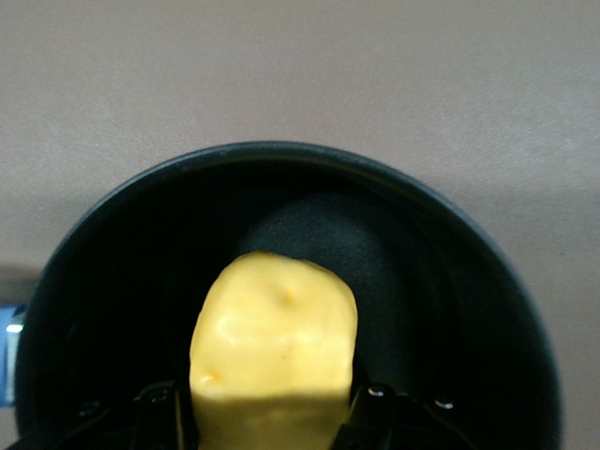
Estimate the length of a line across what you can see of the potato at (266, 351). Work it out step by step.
Real span ~ 5.4 cm
Edge pixels: (189, 351), (353, 351)
Span in pixels = 353 - 189 = 164 px
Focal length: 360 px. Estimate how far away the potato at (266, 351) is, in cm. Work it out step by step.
Depth = focal length * real span / span in pixels = 360 * 5.4 / 164 = 11.9 cm
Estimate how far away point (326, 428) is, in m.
0.12
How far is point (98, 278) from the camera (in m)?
0.14
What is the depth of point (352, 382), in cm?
12.1
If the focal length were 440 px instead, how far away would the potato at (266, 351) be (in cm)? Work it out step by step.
Depth = focal length * real span / span in pixels = 440 * 5.4 / 164 = 14.5 cm
